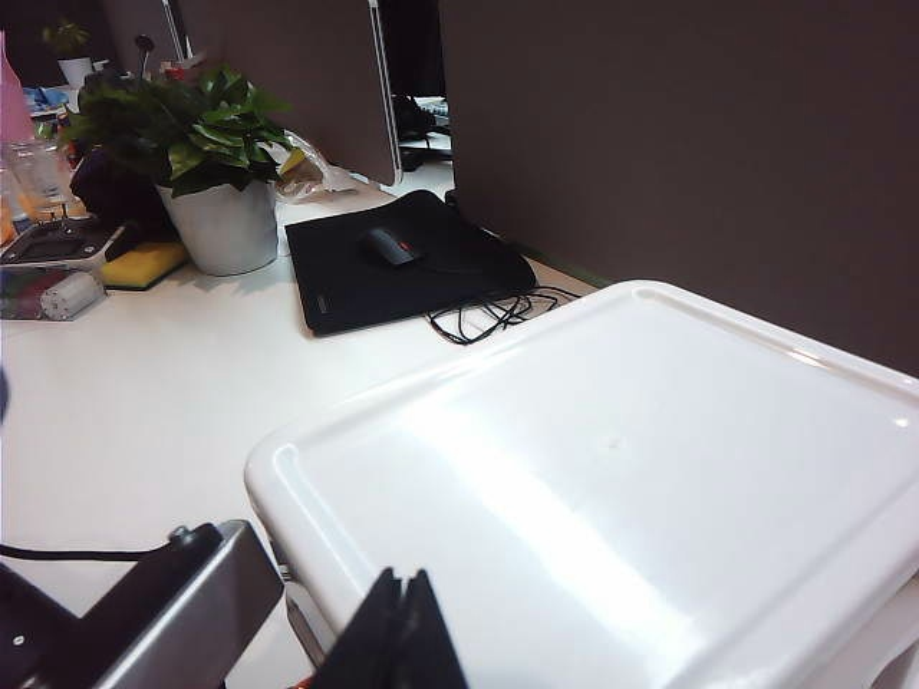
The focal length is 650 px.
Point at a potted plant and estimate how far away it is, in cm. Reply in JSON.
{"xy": [198, 137], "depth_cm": 79.1}
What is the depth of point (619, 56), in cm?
63.1
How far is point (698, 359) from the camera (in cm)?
20.7
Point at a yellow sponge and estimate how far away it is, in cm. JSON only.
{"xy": [138, 269], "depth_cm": 93.3}
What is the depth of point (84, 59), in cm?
287.7
